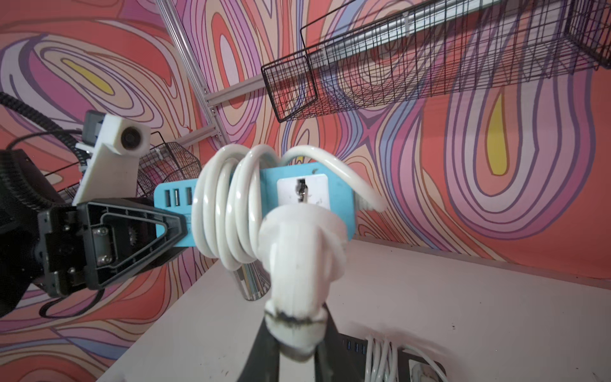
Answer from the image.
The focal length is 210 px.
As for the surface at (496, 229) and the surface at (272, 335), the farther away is the surface at (496, 229).
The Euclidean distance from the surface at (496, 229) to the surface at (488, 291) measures 12.2 centimeters.
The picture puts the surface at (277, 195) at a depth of 15.1 centimeters.
